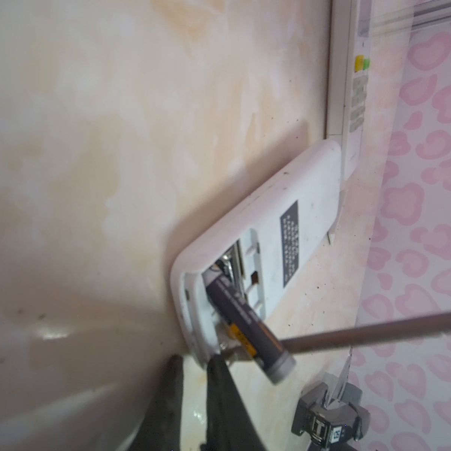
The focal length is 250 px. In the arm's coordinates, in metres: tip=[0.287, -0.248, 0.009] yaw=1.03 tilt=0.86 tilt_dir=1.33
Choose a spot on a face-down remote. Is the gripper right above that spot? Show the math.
Face-down remote: at (280, 195)
Going straight down, the gripper lands at: (178, 361)
Offset right in the image ≈ 0.047 m
Offset up in the image ≈ 0.057 m
Image right, in the arm's axes = (cos(yaw), sin(yaw)) = (cos(1.03), sin(1.03)) = (0.515, 0.857)
Image up, in the arm's axes = (-sin(yaw), cos(yaw)) = (-0.857, 0.515)
Move = offset right × image right + offset up × image up = 0.047 × (0.515, 0.857) + 0.057 × (-0.857, 0.515) = (-0.025, 0.070) m
New position = tip + move = (0.287, -0.248) + (-0.025, 0.070) = (0.262, -0.178) m
Length of the move = √((-0.025)² + 0.070²) = 0.074 m
Lined up (within 0.02 m)? 0.074 ≥ 0.02, so no
